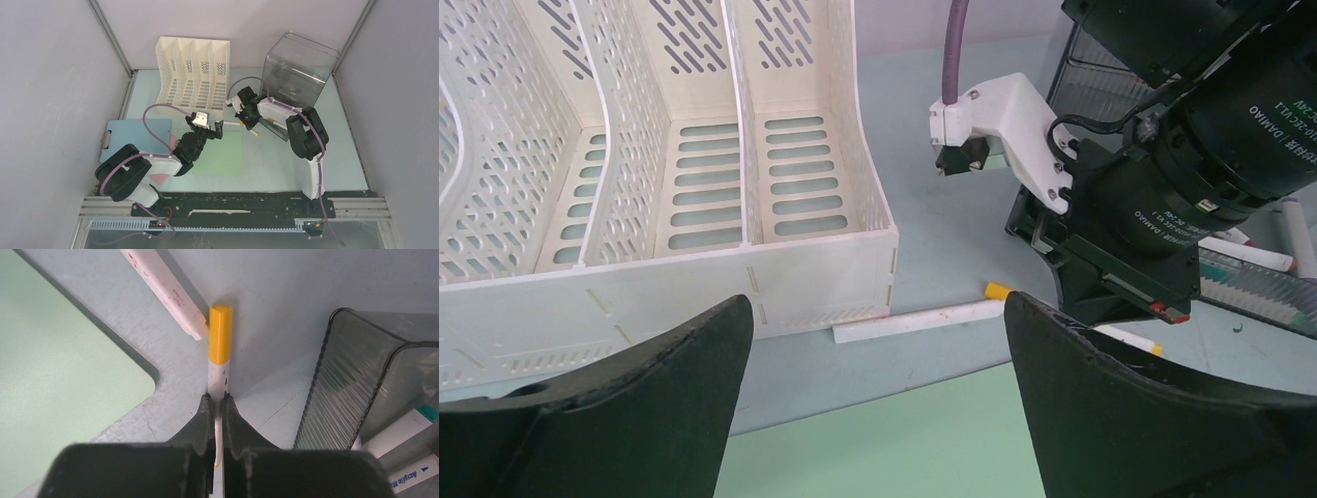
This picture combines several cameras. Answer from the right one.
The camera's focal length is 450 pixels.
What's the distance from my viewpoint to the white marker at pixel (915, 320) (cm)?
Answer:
30.7 centimetres.
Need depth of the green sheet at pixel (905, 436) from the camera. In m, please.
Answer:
0.261 metres.
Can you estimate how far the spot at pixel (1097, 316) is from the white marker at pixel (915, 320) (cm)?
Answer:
11.7 centimetres.
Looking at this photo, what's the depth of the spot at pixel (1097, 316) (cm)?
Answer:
28.3 centimetres.
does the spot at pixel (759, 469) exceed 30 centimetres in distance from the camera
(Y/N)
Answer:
N.
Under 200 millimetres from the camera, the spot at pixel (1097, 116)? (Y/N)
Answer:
N.
